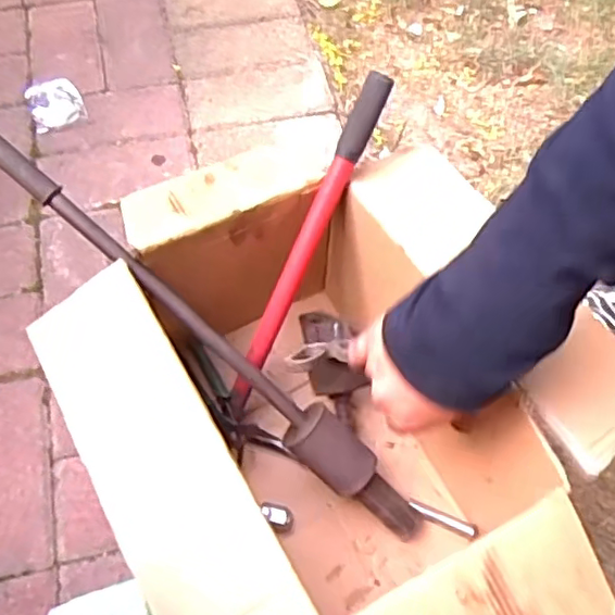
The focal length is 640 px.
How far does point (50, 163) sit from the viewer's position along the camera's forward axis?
0.81 m

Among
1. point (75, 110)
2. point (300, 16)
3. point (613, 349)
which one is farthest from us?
point (300, 16)

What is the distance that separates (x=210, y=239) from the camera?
550 mm

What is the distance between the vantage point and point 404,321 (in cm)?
42.9

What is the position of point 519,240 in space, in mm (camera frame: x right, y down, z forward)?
(120, -38, 363)

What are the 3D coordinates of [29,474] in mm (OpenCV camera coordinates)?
(-272, 164, 629)

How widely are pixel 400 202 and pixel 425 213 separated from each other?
23mm

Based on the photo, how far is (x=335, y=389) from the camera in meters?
0.60

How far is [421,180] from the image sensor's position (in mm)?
566

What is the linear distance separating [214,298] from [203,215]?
3.99 inches

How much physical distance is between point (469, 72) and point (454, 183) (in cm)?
43.4

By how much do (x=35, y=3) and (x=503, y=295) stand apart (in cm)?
89.9

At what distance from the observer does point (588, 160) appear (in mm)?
347

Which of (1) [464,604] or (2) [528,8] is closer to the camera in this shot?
(1) [464,604]

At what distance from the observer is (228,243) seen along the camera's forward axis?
569 millimetres

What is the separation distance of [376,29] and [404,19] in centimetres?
4.7

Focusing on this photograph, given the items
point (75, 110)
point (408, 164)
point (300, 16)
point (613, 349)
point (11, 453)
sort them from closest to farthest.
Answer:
point (613, 349), point (408, 164), point (11, 453), point (75, 110), point (300, 16)

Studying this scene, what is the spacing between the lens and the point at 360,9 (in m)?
0.99

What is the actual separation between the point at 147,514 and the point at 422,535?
0.29m

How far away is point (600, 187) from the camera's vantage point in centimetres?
34.2

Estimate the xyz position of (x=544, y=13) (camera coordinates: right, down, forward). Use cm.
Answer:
(36.2, -44.9, 97.8)

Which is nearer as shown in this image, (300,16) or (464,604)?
(464,604)
